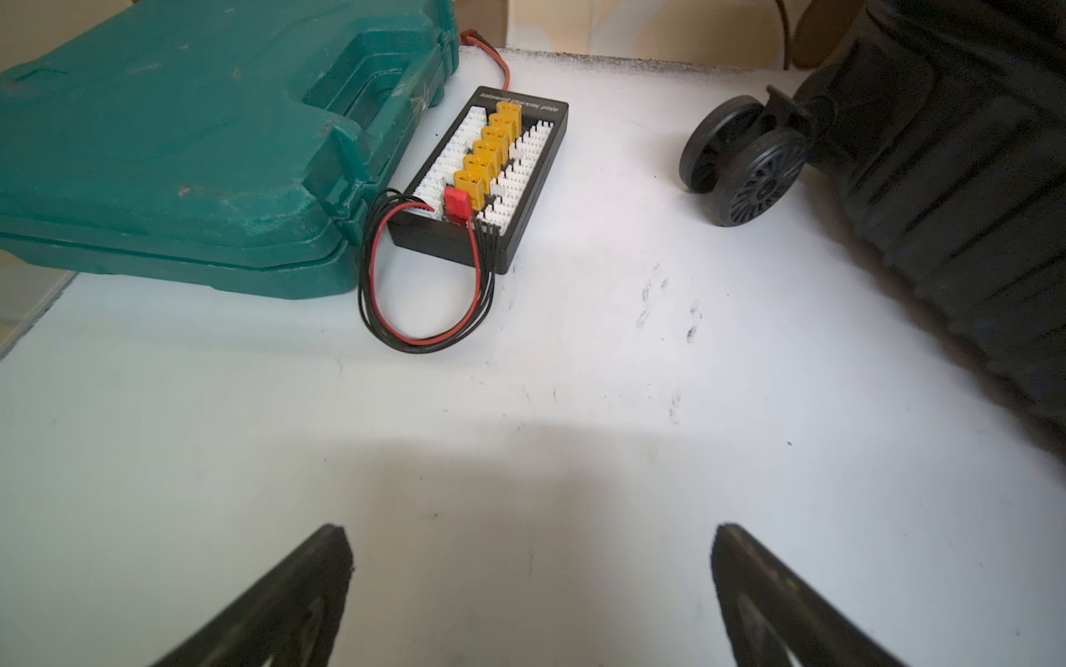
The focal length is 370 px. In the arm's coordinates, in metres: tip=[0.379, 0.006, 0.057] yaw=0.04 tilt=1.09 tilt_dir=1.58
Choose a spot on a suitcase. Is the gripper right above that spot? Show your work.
Suitcase: pixel (205, 135)
Going straight down, the gripper lands at: (523, 563)
Offset right in the picture ≈ -0.142 m
Offset up in the picture ≈ 0.146 m
Picture right, in the arm's axes = (cos(yaw), sin(yaw)) = (cos(0.04), sin(0.04)) = (0.999, 0.040)
Picture up, in the arm's axes = (-sin(yaw), cos(yaw)) = (-0.040, 0.999)
Move = offset right × picture right + offset up × picture up = -0.142 × (0.999, 0.040) + 0.146 × (-0.040, 0.999) = (-0.148, 0.140) m
New position = tip + move = (0.379, 0.006) + (-0.148, 0.140) = (0.231, 0.146) m
Length of the move = √((-0.148)² + 0.140²) = 0.204 m
Lined up (within 0.02 m)? 0.204 ≥ 0.02, so no
